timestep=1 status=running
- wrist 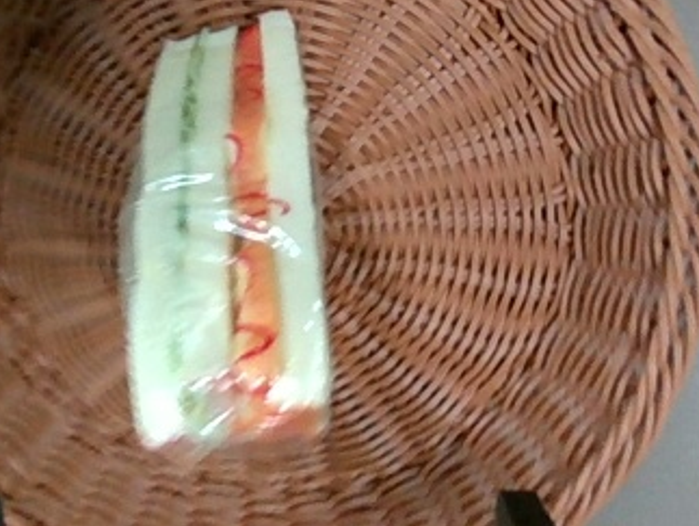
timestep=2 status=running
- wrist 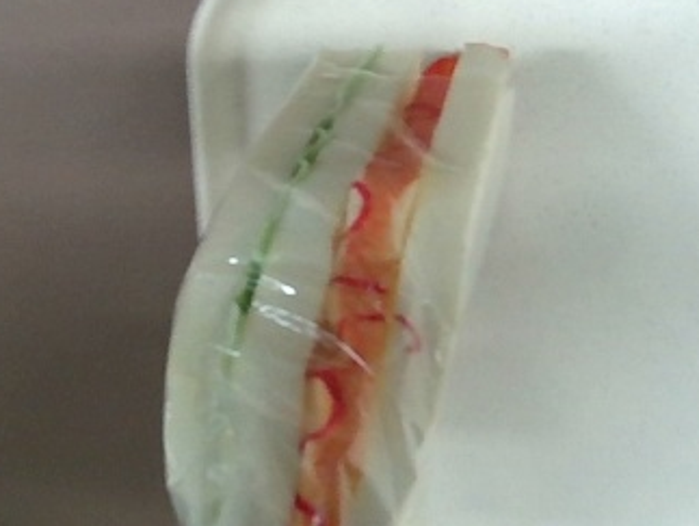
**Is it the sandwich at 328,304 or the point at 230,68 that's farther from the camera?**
the point at 230,68

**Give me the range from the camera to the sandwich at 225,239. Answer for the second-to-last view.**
9.4 inches

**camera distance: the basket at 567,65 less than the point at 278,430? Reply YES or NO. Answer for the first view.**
NO

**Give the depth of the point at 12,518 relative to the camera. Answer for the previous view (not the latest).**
11.9 inches

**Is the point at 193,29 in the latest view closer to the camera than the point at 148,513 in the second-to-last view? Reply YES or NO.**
YES

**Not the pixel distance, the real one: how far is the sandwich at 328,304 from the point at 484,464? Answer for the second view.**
5.7 inches

